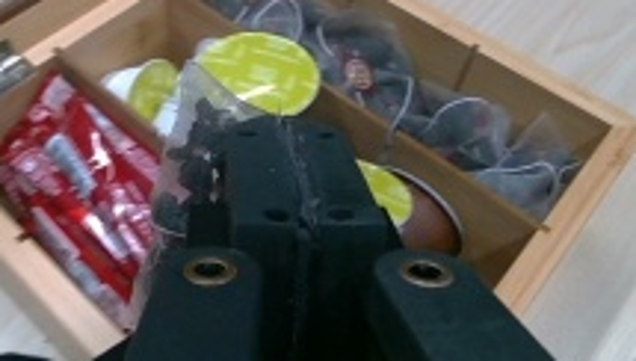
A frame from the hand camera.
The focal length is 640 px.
Q: Tell me the distance from the camera to pixel (457, 1). Measure in cm.
A: About 45.2 centimeters.
Q: Is distance camera to pixel (244, 232) smaller than 5 centimeters?
A: No.
Q: What's farther from the viewpoint: pixel (439, 161) or pixel (566, 51)?
A: Pixel (566, 51) is further away.
Q: Please tell me the depth of pixel (344, 125) as seen from the camera. Measure in cm.
A: The depth is 29.7 centimeters.
Q: Checking: how far is pixel (584, 84) from my camera right now in cm?
A: 42.0 centimeters from the camera.
Q: Depth of pixel (397, 187) from the viewer in cm?
A: 26.2 centimeters, roughly.
